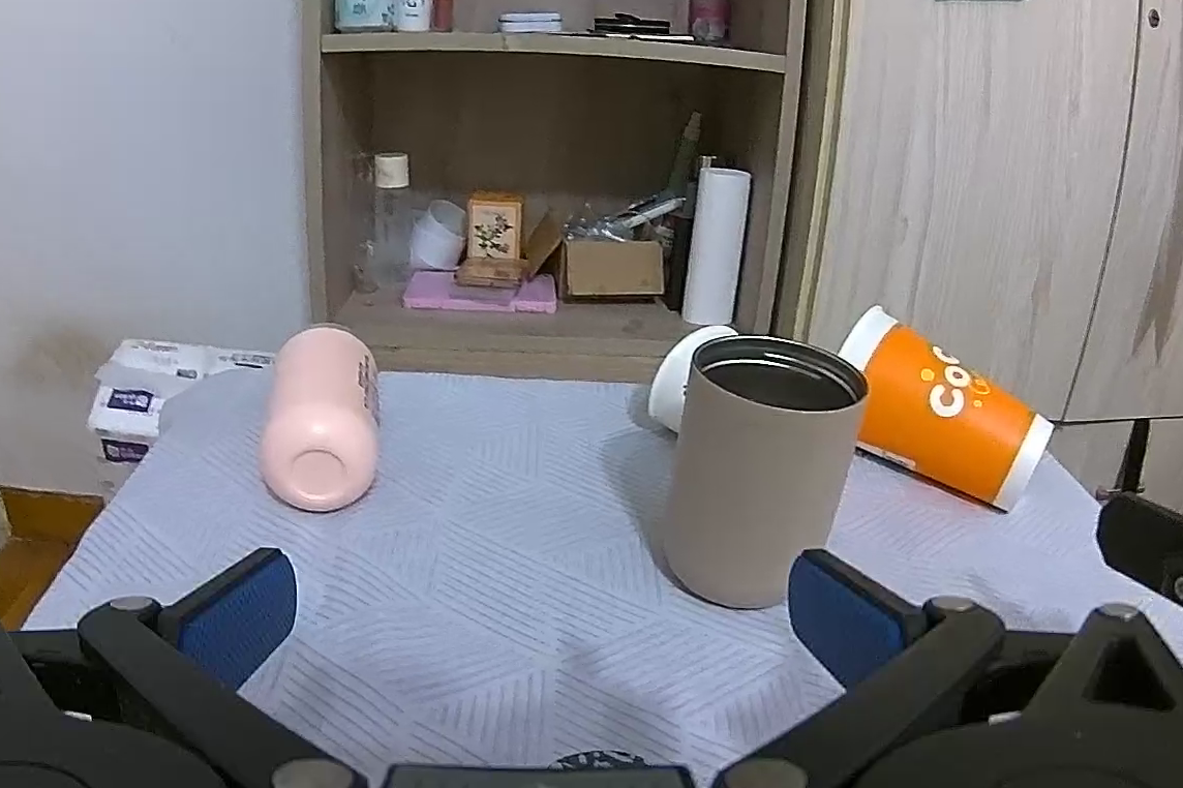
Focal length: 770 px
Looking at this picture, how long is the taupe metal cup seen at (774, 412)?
roughly 11.9 cm
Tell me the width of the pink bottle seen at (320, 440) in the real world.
roughly 5.4 cm
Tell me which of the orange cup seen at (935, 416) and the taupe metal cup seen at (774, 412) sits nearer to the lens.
the taupe metal cup
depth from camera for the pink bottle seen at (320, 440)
roughly 35.0 cm
